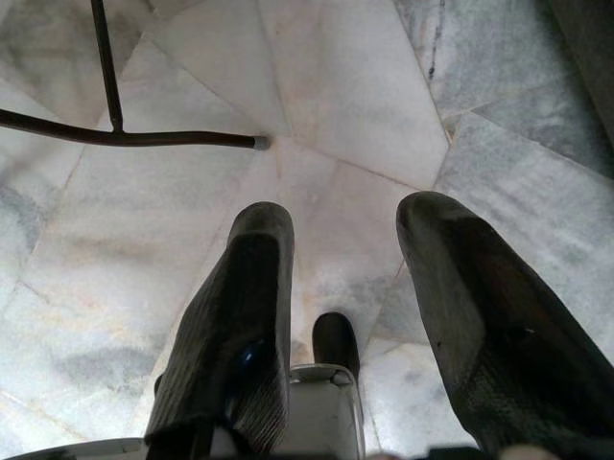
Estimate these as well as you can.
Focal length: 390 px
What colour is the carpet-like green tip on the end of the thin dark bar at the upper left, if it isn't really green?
Grey
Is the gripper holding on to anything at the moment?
No, its two dark fingers are open with nothing between them but a view of the floor.
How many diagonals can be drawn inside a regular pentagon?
A regular pentagon has five diagonals.
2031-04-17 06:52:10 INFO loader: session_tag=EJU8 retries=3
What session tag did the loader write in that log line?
The session tag in the log line is EJU8.
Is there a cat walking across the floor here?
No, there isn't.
Say how far pixel x=177, y=252 is from the pale tiled floor at x=325, y=86. (Unit: centimetres)
41.1 centimeters.
